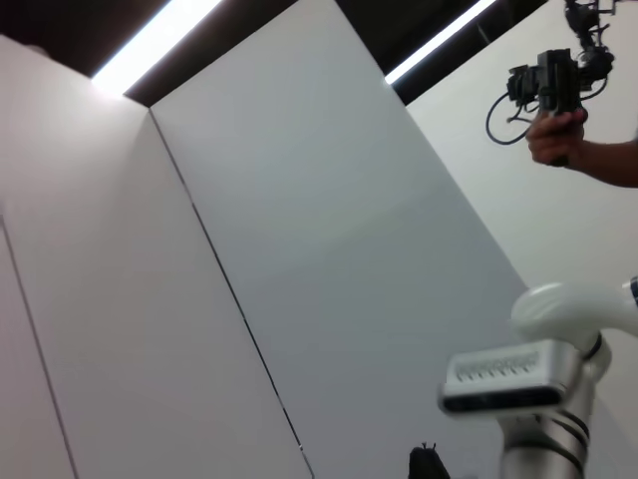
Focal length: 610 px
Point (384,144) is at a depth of 98 cm.
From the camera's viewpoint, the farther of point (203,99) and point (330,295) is point (203,99).
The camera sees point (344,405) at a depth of 91 cm.
